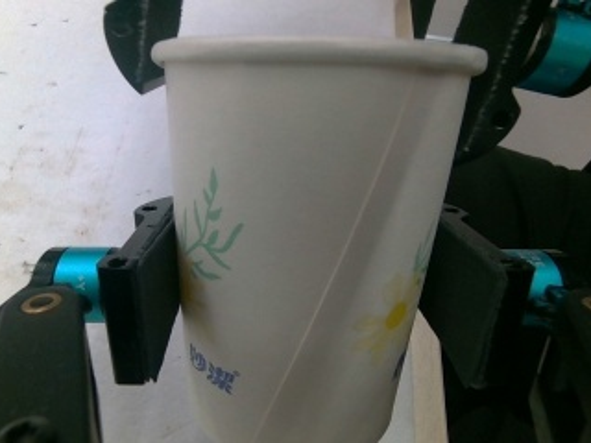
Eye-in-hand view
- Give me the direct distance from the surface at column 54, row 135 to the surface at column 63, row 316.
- 17.7 centimeters
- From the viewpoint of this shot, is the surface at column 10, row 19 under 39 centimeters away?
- Yes
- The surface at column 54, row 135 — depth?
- 19.9 centimeters
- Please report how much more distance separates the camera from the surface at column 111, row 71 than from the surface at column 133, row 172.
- 3.0 centimeters
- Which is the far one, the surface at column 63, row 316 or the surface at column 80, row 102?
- The surface at column 80, row 102
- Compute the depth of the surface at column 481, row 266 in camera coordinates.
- 7.3 centimeters
